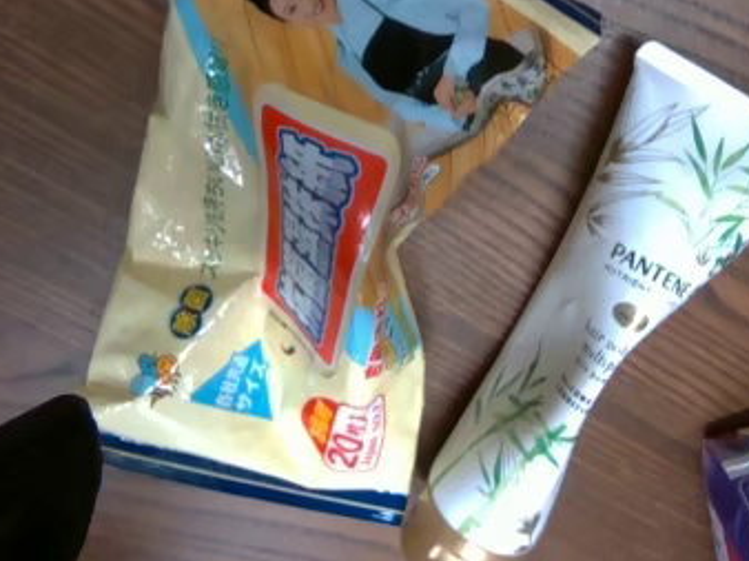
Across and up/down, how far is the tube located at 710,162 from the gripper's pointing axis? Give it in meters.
0.083 to the right, then 0.028 down
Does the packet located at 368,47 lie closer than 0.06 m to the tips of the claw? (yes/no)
No.
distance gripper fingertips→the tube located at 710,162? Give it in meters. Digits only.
0.172
